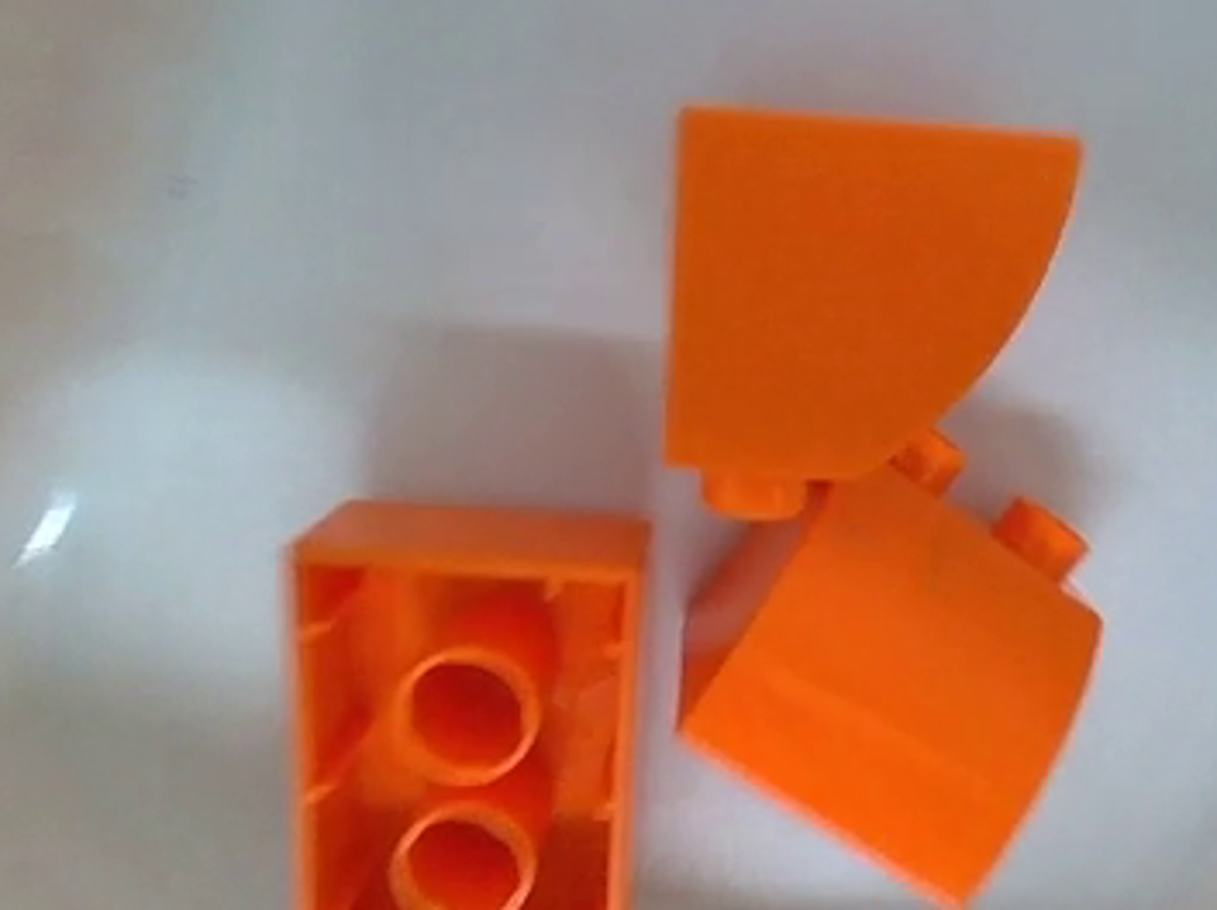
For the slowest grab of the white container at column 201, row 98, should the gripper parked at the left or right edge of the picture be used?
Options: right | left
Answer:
right
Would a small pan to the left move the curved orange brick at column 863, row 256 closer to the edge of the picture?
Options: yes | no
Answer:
yes
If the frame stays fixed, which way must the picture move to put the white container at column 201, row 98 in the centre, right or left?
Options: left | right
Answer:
right
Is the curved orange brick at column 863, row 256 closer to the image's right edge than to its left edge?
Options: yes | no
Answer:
yes
